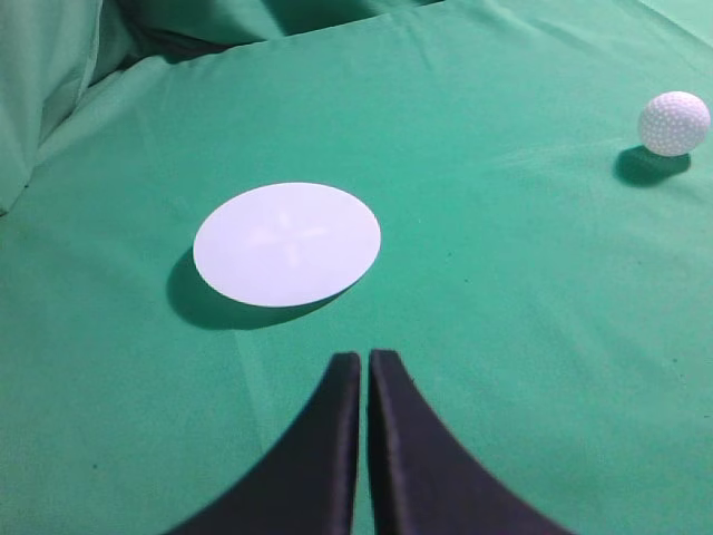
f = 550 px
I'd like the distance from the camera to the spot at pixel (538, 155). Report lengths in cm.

Roughly 38.4 cm.

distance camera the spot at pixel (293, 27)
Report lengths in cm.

Roughly 68.7 cm.

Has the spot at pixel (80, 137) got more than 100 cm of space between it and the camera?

Nope.

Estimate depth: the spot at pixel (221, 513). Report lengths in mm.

Roughly 63 mm.

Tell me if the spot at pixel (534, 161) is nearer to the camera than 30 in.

Yep.

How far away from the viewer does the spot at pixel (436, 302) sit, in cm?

Roughly 29.7 cm.

